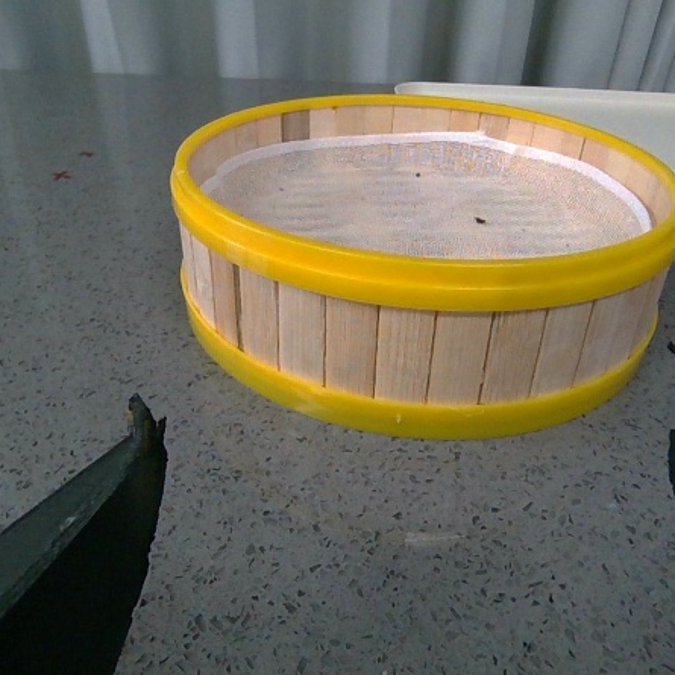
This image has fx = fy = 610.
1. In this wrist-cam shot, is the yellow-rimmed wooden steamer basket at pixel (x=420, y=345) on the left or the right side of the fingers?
Right!
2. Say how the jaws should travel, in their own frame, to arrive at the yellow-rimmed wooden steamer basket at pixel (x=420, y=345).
1.1 cm right, 3.3 cm down, 8.3 cm forward.
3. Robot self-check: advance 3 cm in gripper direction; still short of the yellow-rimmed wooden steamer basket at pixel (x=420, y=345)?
Yes.
